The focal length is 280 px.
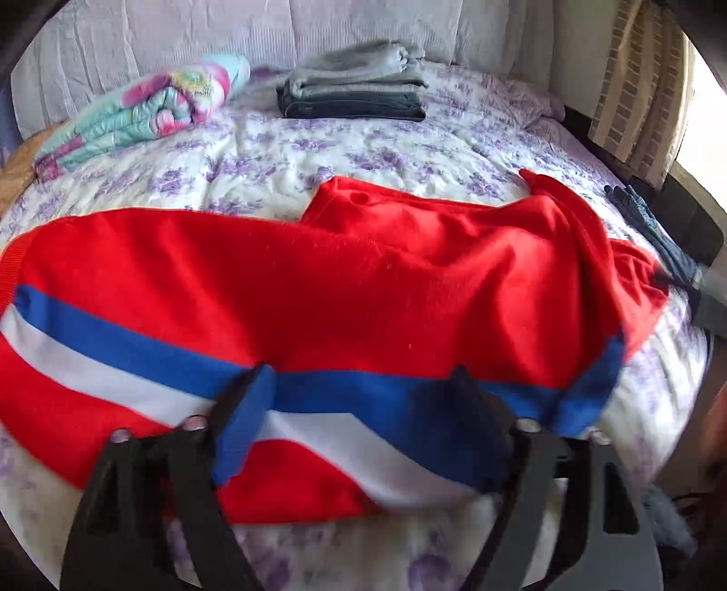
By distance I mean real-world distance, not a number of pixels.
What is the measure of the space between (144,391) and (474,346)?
0.479 ft

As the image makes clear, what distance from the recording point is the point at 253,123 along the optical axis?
34.1cm

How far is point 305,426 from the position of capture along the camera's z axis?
0.094 meters

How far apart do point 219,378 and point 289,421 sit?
3.3 centimetres

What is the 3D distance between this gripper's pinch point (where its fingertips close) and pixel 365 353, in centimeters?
2.2

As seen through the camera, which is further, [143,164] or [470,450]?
[143,164]

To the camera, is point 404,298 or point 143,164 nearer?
point 404,298

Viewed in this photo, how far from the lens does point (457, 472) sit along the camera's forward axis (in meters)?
0.084

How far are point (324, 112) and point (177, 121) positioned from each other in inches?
9.42

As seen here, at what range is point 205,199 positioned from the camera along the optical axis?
19.7 centimetres

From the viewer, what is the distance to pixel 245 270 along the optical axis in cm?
11.7

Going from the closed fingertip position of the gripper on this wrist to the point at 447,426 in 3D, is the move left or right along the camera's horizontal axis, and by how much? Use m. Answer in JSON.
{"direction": "right", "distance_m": 0.033}

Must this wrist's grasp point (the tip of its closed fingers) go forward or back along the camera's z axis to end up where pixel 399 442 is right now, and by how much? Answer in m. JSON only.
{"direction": "back", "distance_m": 0.037}

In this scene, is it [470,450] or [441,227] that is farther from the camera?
[441,227]

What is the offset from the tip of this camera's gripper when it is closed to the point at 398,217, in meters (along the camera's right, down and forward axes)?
(0.022, -0.082, 0.029)

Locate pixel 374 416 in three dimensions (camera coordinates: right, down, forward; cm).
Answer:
(0.5, 4.4, 9.9)

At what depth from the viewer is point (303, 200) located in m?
0.207

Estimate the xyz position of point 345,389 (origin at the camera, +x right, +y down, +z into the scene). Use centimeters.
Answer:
(-0.6, 3.5, 10.4)

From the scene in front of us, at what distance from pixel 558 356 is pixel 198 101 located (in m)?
0.514

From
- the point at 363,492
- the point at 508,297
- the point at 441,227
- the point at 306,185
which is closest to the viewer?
the point at 363,492

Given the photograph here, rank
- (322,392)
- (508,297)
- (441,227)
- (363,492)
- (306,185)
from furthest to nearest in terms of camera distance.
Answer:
(306,185)
(441,227)
(508,297)
(322,392)
(363,492)

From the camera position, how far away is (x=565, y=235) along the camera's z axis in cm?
15.8

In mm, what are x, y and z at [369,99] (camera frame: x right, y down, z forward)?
(14, -339, 391)

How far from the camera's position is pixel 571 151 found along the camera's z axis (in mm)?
570

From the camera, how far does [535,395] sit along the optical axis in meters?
0.106

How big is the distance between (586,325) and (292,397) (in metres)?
0.159

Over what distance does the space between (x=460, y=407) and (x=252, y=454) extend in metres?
0.079
